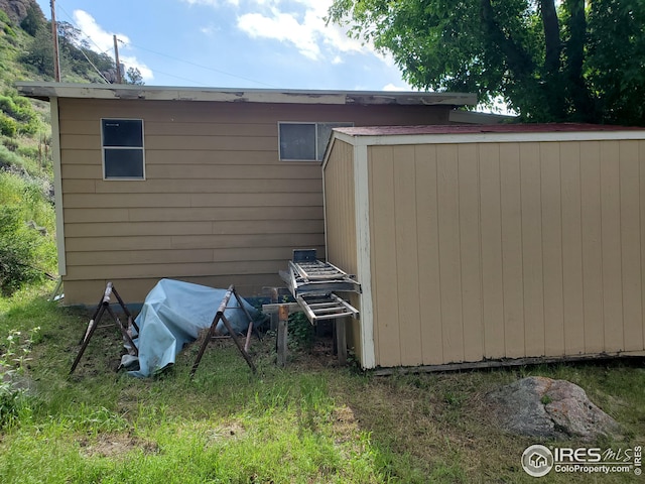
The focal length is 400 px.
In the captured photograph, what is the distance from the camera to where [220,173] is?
5.95m

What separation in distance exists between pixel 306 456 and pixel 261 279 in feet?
12.8

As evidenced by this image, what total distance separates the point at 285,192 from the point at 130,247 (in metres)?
2.39

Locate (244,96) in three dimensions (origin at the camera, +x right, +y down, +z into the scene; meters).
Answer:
(-1.07, -2.00, 5.52)

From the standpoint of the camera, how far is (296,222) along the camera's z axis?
20.2 ft

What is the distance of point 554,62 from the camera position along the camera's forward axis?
662cm

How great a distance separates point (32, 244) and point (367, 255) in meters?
7.25

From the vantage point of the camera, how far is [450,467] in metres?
2.35

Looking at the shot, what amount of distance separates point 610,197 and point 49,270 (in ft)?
30.6

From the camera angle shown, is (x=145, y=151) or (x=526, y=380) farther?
(x=145, y=151)

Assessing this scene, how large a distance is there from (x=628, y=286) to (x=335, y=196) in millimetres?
3129

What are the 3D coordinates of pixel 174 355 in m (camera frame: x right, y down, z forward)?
(-1.41, 1.08, 3.84)

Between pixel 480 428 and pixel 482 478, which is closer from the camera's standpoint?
pixel 482 478

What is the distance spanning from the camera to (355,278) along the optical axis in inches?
147

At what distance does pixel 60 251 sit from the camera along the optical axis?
566cm

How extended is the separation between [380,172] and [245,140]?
9.94ft

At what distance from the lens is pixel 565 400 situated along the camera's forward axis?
280cm

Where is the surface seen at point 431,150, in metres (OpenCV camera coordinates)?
(1.00, -0.83, 3.66)

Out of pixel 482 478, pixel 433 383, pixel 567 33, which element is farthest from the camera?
pixel 567 33

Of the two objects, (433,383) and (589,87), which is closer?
(433,383)

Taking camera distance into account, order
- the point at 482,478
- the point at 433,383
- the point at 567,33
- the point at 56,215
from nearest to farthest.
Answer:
the point at 482,478, the point at 433,383, the point at 56,215, the point at 567,33

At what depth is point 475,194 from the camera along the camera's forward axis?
373 centimetres

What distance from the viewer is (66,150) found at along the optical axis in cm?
561
